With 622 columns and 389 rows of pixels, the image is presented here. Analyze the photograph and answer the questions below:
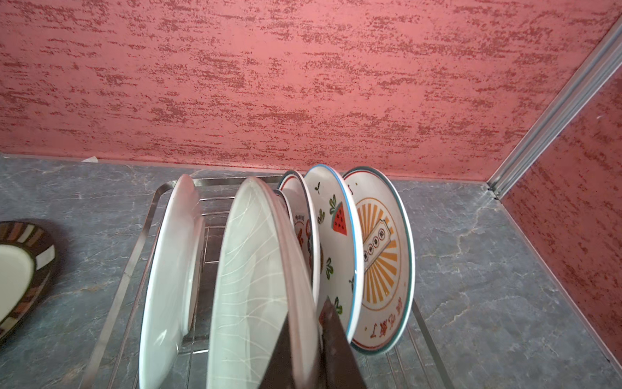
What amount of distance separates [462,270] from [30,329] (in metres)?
0.639

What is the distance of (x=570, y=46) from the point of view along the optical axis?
1.322ft

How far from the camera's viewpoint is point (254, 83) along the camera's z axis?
423mm

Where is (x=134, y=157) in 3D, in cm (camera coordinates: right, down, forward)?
(-40.6, -8.0, 53.9)

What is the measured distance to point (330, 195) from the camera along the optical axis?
27.5 cm

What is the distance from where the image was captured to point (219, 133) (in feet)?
1.631

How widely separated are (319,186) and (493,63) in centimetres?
38.9

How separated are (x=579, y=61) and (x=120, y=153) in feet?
3.052

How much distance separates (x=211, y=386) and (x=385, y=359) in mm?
228

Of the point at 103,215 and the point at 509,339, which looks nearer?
the point at 509,339

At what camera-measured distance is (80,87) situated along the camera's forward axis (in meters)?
0.424

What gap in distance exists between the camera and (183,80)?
1.371 ft

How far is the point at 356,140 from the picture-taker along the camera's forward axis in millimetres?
517

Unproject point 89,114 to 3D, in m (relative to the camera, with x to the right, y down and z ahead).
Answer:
(-0.442, -0.150, 0.462)

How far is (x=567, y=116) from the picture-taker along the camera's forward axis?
1.521 ft

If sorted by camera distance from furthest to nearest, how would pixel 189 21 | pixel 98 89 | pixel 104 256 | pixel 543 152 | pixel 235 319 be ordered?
pixel 543 152
pixel 98 89
pixel 104 256
pixel 189 21
pixel 235 319

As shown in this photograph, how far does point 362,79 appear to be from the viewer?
1.387ft

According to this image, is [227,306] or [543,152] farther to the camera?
[543,152]

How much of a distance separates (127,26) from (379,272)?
0.496 meters

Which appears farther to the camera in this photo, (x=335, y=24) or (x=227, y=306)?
(x=335, y=24)

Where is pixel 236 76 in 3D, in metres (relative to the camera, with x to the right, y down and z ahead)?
(-0.132, -0.196, 0.414)

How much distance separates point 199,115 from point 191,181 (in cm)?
27.2

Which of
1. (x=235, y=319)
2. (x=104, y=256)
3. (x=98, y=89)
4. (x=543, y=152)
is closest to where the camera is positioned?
(x=235, y=319)
